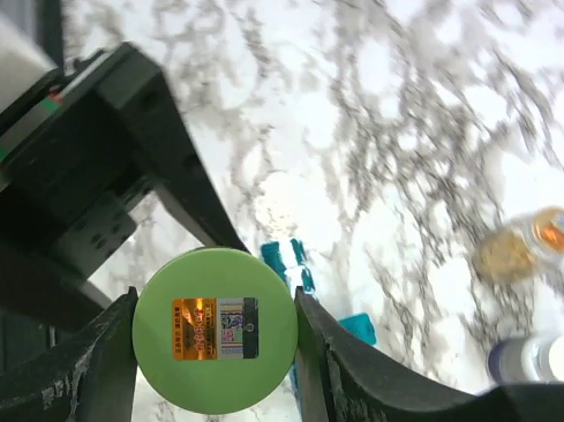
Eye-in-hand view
Prompt: Is the bottle at (532, 242) more or less of a hazard to an arm working on the left side of the view than to one on the right?
Response: Less

Prompt: If y counts upward from the bottom of the image, does min(y of the green cap at (215, 328), y of the bottle at (532, 242)) equal the y of the green cap at (215, 328)?
Response: Yes

Prompt: Would it be wrong to say the bottle at (532, 242) is in the left half of the picture?
Response: Yes

Prompt: Scanning this photo from bottom to top, which of the bottle at (532, 242) or the green cap at (215, 328) do you reach last?
Response: The bottle

